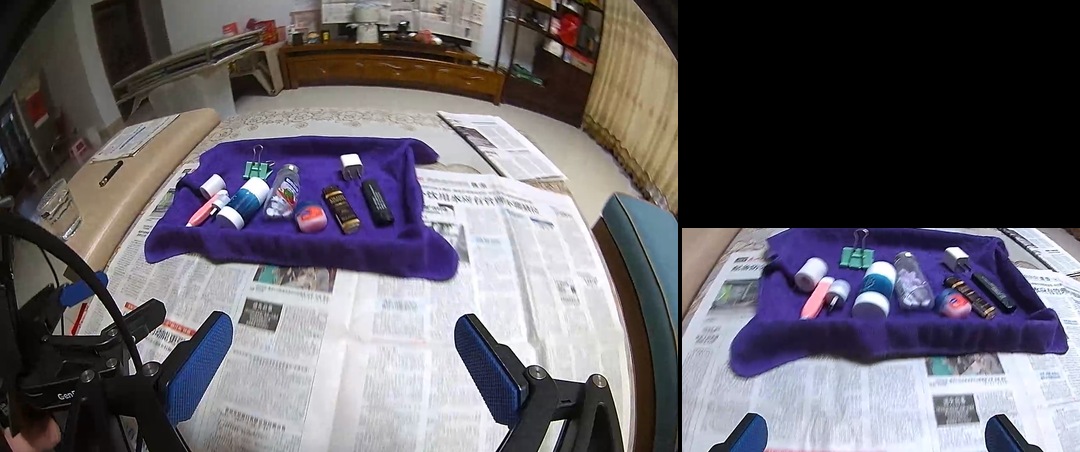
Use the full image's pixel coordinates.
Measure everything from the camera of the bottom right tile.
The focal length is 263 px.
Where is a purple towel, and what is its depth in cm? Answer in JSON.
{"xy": [893, 339], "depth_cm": 23.9}
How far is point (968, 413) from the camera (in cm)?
22.1
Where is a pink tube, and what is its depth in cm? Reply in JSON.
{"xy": [817, 298], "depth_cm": 27.5}
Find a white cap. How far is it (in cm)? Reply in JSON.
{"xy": [811, 267], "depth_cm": 28.9}
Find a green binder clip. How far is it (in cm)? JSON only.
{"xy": [856, 254], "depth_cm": 33.7}
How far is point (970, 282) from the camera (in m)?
0.348
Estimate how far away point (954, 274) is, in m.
0.358
